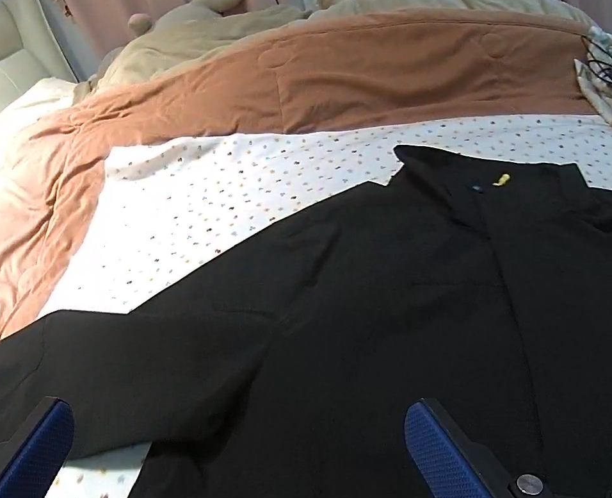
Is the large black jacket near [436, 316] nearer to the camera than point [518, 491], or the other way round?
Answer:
Point [518, 491]
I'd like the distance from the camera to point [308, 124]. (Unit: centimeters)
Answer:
66.0 centimeters
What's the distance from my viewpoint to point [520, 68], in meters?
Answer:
0.614 meters
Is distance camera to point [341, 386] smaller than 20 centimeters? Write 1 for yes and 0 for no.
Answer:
0
